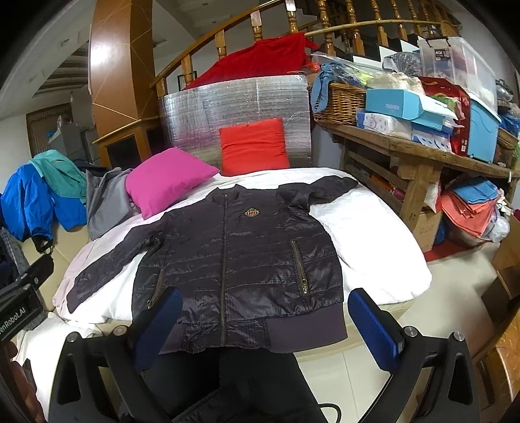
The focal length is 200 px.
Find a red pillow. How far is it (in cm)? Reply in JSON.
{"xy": [252, 147], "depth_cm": 114.3}
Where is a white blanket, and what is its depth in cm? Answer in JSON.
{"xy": [382, 259], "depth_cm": 45.4}
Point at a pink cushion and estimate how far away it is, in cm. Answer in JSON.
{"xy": [166, 176], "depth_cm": 79.5}
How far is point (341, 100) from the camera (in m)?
0.761
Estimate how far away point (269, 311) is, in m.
0.354
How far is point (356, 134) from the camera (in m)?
0.735
